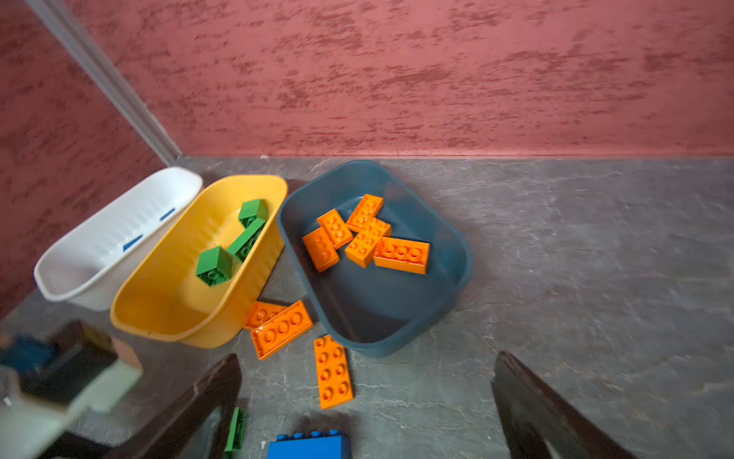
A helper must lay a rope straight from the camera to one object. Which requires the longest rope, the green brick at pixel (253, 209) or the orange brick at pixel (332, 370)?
the green brick
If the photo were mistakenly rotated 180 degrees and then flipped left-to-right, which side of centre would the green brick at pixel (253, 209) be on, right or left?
left
